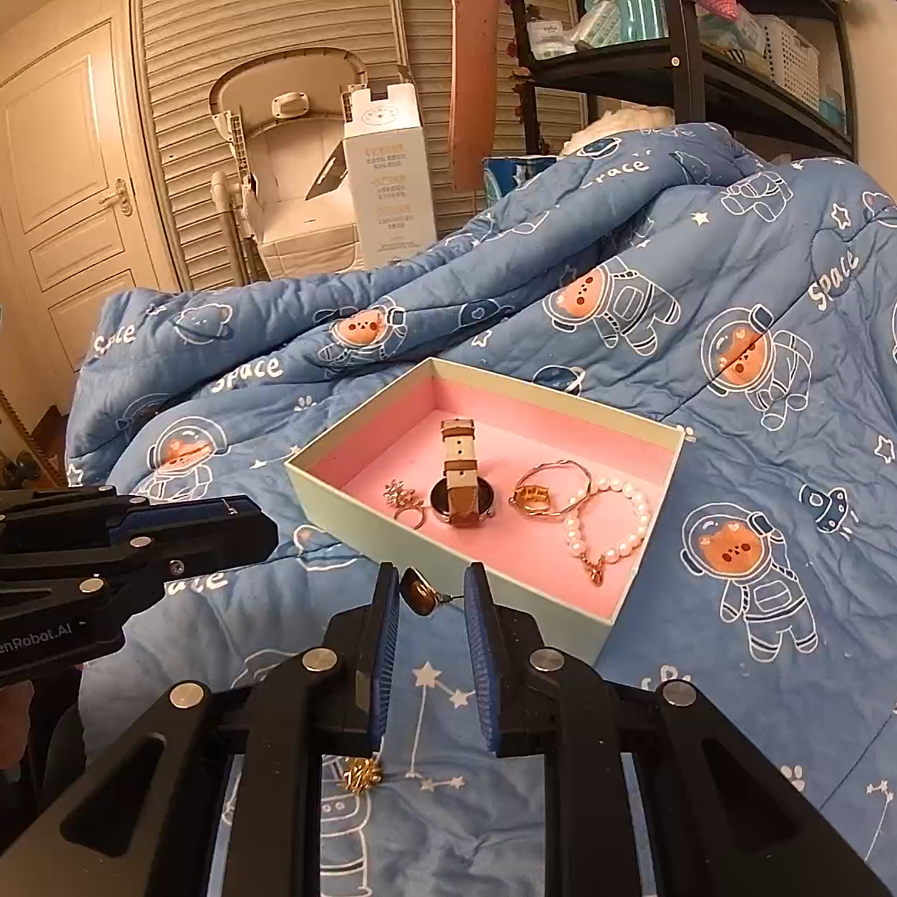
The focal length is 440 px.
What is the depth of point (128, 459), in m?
0.332
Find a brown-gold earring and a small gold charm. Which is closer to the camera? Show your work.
Brown-gold earring: pixel (420, 592), depth: about 11.7 cm
Small gold charm: pixel (363, 777), depth: about 15.3 cm
Compare the depths: 11.7 < 15.3
Closer: brown-gold earring
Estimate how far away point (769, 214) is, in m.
0.231
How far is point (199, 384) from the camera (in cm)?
38.8
